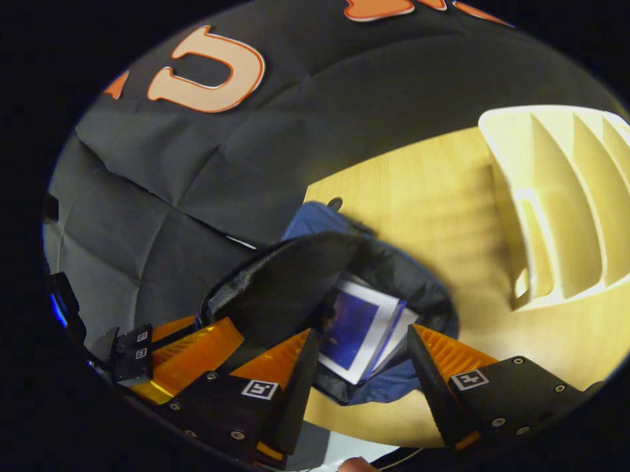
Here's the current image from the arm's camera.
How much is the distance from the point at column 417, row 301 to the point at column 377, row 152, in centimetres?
approx. 43.1 cm
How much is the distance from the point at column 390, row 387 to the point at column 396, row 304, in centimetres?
approx. 16.0 cm
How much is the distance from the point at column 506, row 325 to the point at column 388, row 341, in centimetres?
approx. 18.4 cm
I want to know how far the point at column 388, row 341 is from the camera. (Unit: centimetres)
approx. 25.8 cm
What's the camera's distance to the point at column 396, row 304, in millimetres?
approx. 264 mm
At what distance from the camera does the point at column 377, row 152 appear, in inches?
approx. 19.7 in
